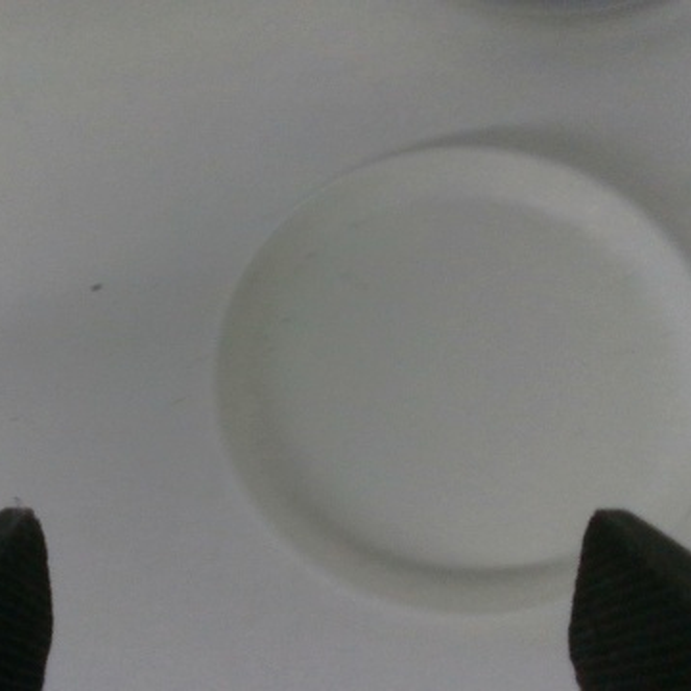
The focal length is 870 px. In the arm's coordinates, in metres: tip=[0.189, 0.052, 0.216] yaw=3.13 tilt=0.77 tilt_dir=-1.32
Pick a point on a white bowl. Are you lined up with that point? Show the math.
White bowl: at (471, 375)
Where the gripper would land if it went straight down: (433, 652)
Gap right in the picture ~ 0.023 m
Gap up in the picture ~ 0.101 m
Picture right, in the arm's axes = (cos(yaw), sin(yaw)) = (cos(3.13), sin(3.13)) = (-1.000, 0.012)
Picture up, in the arm's axes = (-sin(yaw), cos(yaw)) = (-0.012, -1.000)
Move = gap right * picture right + gap up * picture up = 0.023 * (-1.000, 0.012) + 0.101 * (-0.012, -1.000) = (-0.024, -0.101) m
New position = tip + move = (0.189, 0.052) + (-0.024, -0.101) = (0.165, -0.049) m
Length of the move = sqrt((-0.024)**2 + (-0.101)**2) = 0.104 m
Lined up (within 0.02 m)? 0.104 >= 0.02, so no
